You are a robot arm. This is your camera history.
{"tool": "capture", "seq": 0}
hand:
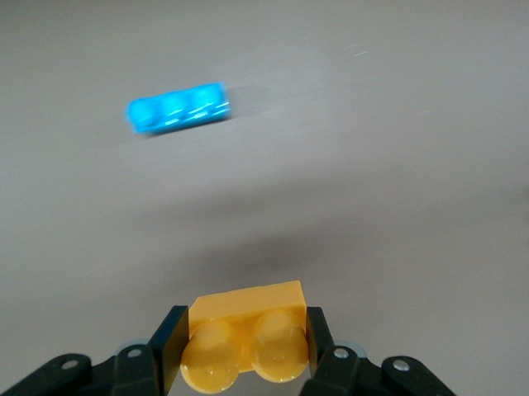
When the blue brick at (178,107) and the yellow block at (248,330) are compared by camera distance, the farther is the blue brick.
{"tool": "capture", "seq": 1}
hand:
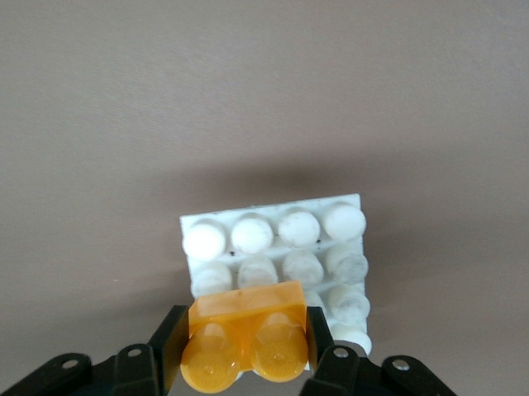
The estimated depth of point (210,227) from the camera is 0.213 m.
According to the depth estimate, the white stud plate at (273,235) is 0.228 m from the camera.
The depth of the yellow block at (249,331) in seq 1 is 0.151 m.
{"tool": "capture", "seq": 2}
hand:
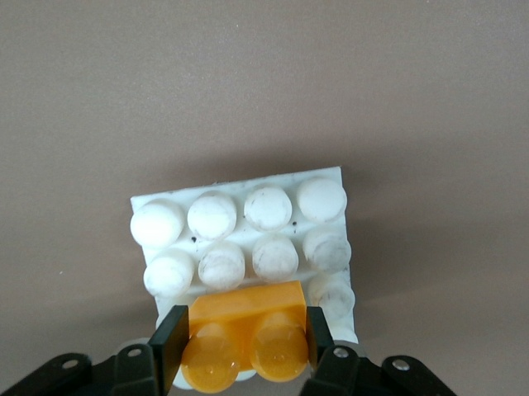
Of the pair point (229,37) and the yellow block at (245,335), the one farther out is point (229,37).
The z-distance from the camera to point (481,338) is 0.237 m.
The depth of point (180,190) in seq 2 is 0.193 m.
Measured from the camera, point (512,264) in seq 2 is 0.225 m away.
